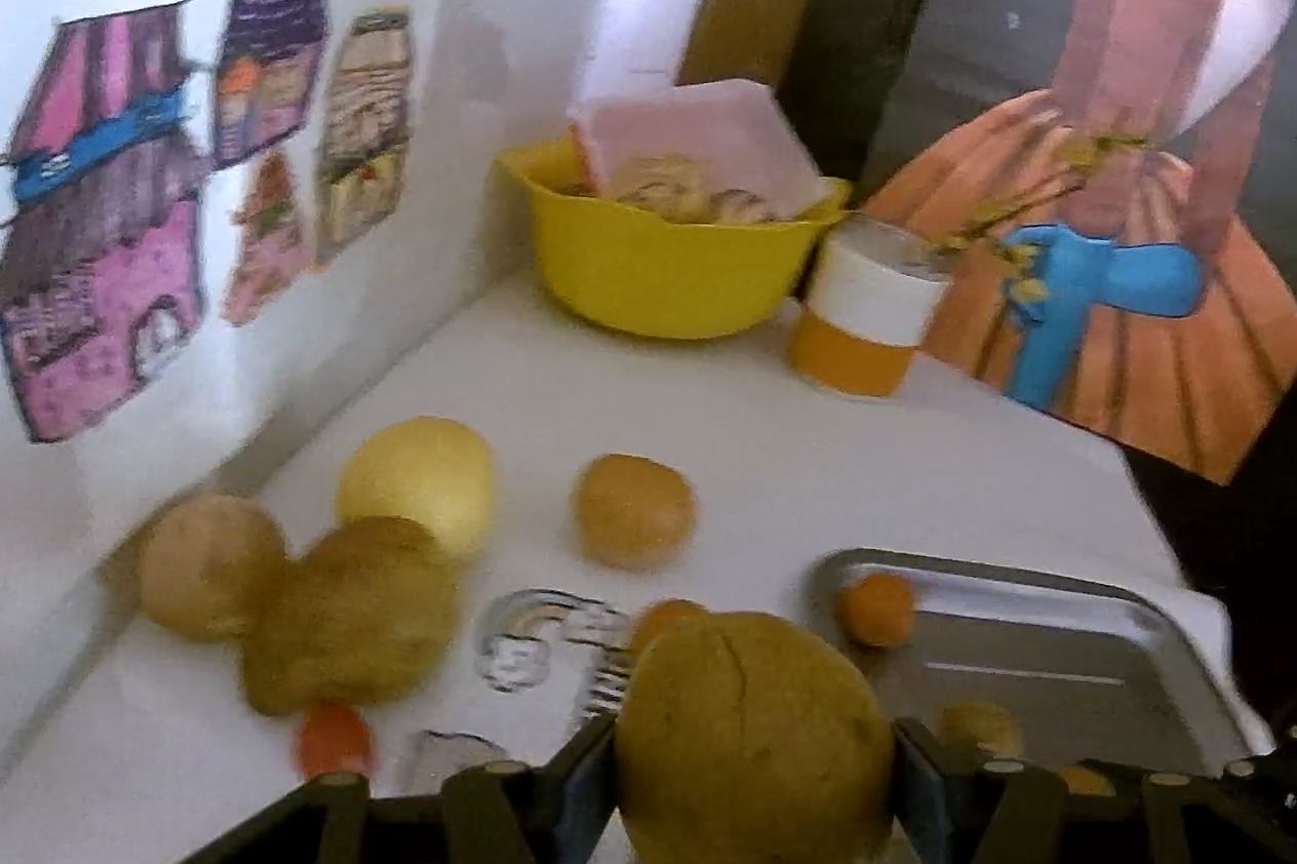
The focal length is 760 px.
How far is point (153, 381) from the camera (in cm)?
16.9
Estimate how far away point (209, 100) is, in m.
0.141
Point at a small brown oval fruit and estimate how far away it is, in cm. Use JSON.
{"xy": [635, 506], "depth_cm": 27.5}
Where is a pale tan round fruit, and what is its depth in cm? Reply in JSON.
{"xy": [213, 556], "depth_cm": 17.9}
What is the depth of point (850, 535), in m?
0.358
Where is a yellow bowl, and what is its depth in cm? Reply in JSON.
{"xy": [641, 274], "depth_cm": 40.0}
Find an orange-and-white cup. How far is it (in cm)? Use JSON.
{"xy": [875, 292], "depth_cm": 43.2}
